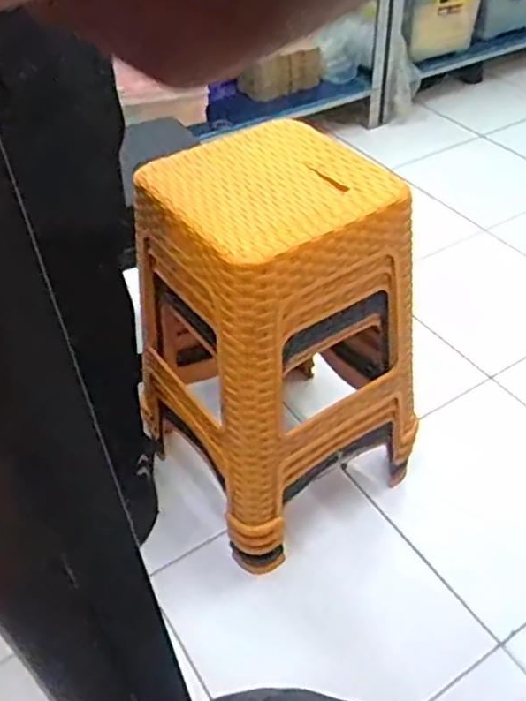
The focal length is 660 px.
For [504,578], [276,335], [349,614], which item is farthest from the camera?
[504,578]

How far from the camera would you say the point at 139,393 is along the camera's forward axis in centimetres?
118.6

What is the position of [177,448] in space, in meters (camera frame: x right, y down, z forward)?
(-0.167, 0.192, 1.288)

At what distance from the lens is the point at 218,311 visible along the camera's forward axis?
799mm

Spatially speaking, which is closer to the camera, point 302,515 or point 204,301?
point 204,301

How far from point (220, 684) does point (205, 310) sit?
1.993 feet

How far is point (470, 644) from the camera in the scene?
1.039 m

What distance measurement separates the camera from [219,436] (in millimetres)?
934

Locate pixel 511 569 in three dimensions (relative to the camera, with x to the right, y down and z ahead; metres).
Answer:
(0.493, 0.435, 1.295)

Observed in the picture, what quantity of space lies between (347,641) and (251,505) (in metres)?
0.311

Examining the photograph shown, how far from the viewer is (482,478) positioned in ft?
4.197

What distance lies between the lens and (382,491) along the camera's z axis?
1250 mm

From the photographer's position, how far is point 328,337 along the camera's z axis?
884 millimetres

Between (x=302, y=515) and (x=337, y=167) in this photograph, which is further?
(x=302, y=515)

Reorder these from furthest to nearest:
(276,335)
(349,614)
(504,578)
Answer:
(504,578) → (349,614) → (276,335)

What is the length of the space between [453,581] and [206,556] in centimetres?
52.3

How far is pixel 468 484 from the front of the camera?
1.279 m

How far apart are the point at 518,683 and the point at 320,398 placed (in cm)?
60.9

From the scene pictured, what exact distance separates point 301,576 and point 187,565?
19.5cm

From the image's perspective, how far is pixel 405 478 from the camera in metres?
1.234

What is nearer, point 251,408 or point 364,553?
point 251,408

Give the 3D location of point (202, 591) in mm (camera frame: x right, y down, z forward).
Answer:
(-102, 406, 1111)

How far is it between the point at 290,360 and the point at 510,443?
0.587m
